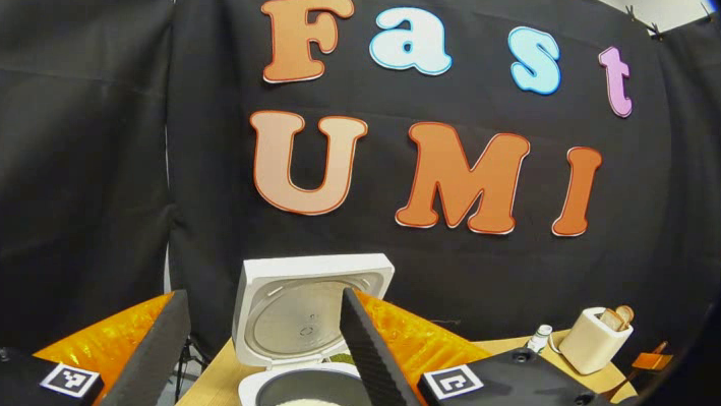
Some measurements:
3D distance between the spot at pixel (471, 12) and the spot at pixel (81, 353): 1025 mm
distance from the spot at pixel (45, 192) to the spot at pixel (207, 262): 607 mm
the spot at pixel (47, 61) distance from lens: 349 mm
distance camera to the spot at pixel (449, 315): 886 mm
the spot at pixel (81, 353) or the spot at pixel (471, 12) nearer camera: The spot at pixel (81, 353)
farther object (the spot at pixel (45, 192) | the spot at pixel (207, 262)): The spot at pixel (207, 262)
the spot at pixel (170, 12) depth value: 758 mm
